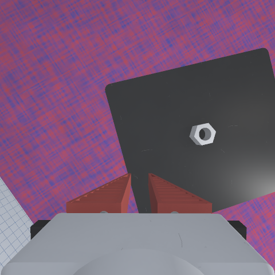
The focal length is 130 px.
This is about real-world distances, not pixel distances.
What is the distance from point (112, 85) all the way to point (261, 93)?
1.029 feet

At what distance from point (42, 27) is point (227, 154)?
436mm

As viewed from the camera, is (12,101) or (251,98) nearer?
(12,101)

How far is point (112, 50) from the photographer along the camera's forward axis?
26.2 centimetres

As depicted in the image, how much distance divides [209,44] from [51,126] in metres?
0.36

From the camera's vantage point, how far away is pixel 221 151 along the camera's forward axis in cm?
27.1

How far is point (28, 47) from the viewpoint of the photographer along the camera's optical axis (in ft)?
0.83

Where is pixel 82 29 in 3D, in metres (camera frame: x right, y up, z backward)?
(-0.102, 0.206, -0.259)

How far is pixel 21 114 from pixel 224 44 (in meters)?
0.42

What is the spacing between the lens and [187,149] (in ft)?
0.88

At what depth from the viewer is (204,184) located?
26.9 cm

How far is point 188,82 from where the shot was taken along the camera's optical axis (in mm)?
267

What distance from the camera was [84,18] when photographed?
25.9 centimetres

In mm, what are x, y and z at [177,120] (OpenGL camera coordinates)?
(82, 33, -266)

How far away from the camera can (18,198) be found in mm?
253

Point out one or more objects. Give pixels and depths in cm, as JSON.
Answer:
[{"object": "nut", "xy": [207, 131], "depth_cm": 25.9}]
